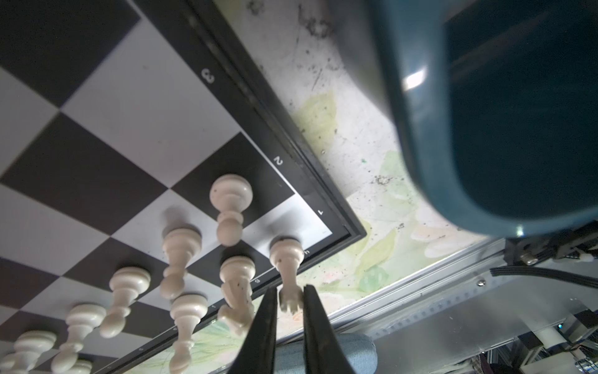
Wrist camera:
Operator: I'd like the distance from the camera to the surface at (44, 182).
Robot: approx. 7.1cm
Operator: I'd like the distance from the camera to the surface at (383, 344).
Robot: approx. 32.2cm
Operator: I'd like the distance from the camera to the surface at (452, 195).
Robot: approx. 3.8cm
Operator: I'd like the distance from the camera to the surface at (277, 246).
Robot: approx. 10.7cm
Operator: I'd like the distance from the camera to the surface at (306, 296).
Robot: approx. 8.6cm
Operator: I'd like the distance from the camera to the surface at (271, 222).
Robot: approx. 10.1cm
